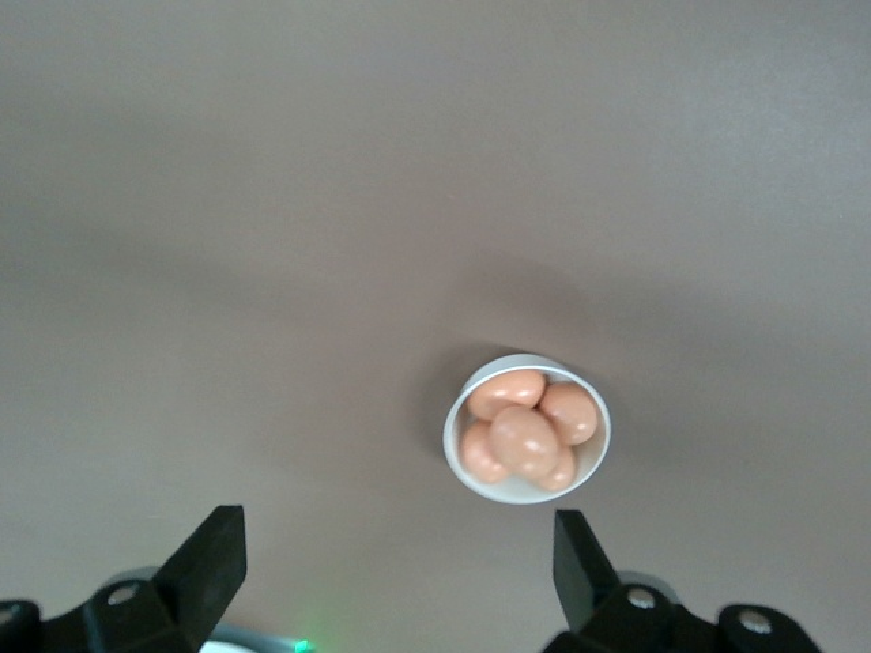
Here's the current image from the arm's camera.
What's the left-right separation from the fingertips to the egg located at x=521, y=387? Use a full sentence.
The left-right offset of the egg located at x=521, y=387 with respect to the end effector is 0.072 metres to the right.
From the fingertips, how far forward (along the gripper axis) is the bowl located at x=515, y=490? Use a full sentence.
Along the gripper's pointing direction, the bowl lies ahead of the fingertips by 0.231 metres.
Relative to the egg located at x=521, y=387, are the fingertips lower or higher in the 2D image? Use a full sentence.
The fingertips are lower in the 2D image.
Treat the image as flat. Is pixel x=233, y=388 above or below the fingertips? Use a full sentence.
In the image, pixel x=233, y=388 is above the fingertips.
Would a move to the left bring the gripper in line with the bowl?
no
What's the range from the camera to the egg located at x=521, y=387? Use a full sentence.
Along the camera's viewing axis, the egg located at x=521, y=387 is 0.377 metres out.
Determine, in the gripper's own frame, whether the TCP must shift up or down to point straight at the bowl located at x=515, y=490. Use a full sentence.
In the tool frame, pointing straight at the bowl located at x=515, y=490 requires the gripper to move down.
